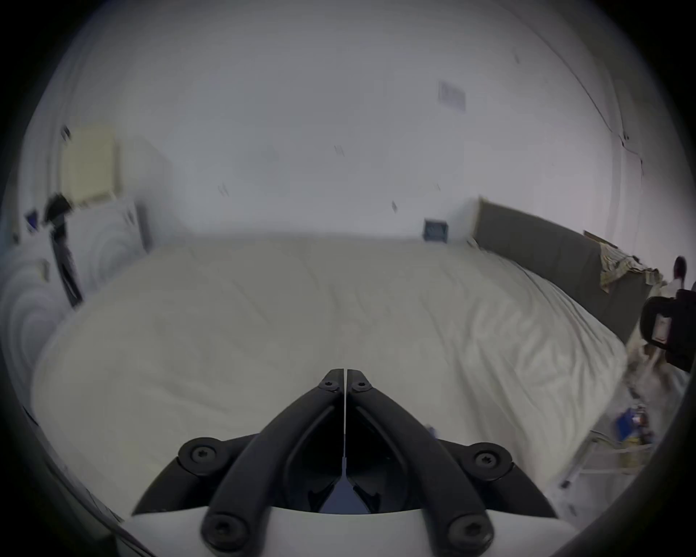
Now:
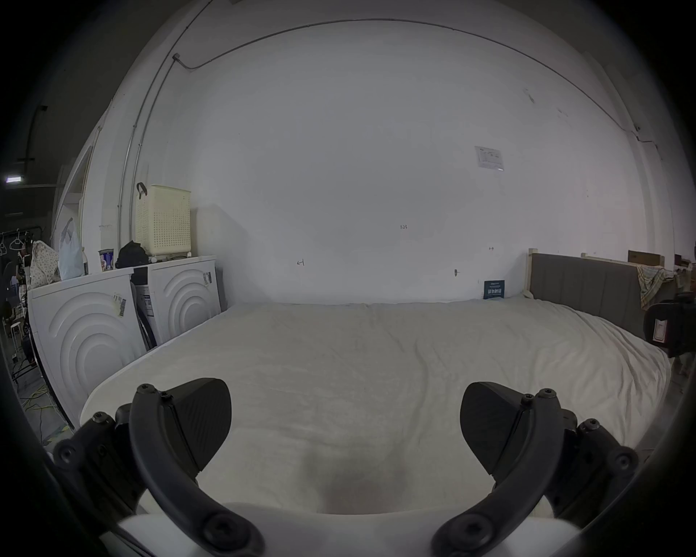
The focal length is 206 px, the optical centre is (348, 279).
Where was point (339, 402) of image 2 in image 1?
[229, 351]
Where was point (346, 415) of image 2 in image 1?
[234, 367]
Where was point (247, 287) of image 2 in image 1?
[170, 222]
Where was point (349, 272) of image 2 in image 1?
[275, 199]
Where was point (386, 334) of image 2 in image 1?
[303, 267]
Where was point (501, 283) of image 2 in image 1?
[444, 225]
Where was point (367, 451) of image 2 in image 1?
[251, 416]
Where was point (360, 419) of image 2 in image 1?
[249, 373]
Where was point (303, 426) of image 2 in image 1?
[187, 381]
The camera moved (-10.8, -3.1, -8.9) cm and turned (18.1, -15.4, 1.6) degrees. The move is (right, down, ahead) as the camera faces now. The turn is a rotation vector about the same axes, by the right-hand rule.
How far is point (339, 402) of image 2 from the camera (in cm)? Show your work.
In image 1: (229, 351)
Lens distortion: too large to triangulate
Depth ~ 40.7 cm
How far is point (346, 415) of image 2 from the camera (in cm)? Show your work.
In image 1: (234, 367)
Lens distortion: too large to triangulate
Depth ~ 36.9 cm
